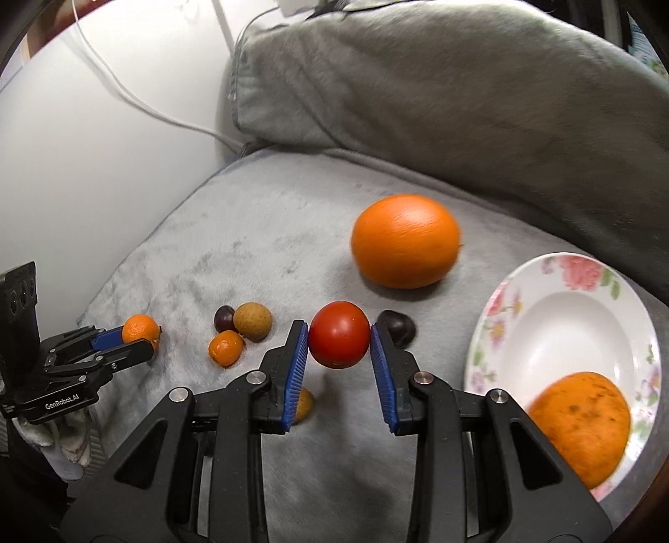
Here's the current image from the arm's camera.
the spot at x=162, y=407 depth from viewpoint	0.055m
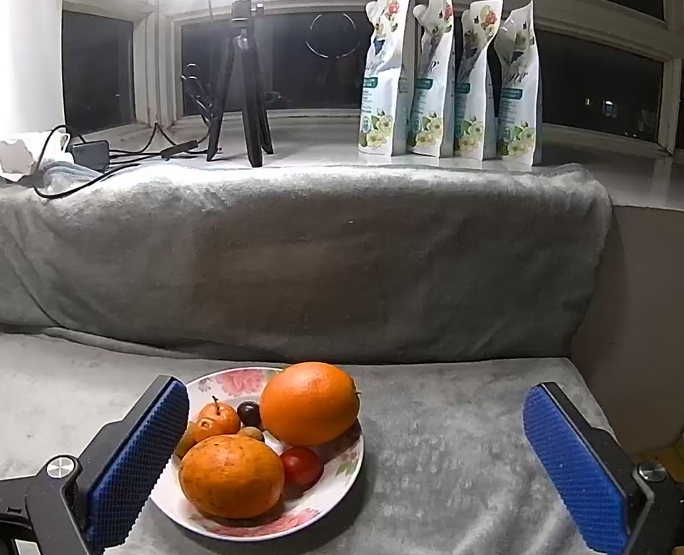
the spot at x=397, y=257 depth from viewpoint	0.383m
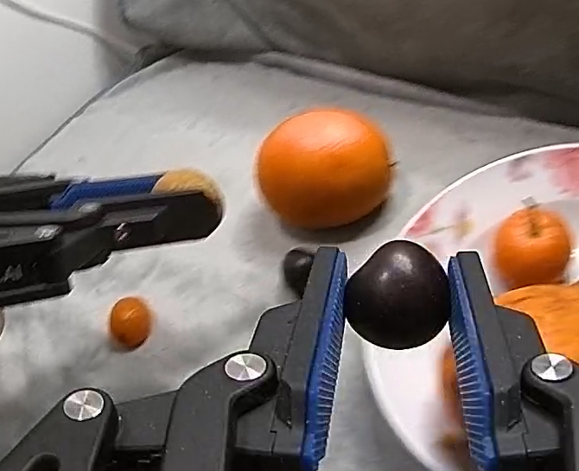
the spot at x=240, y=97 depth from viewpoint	0.442m
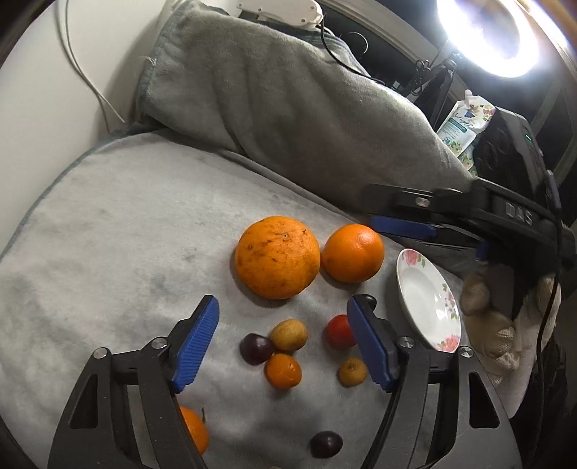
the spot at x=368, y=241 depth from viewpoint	0.220m
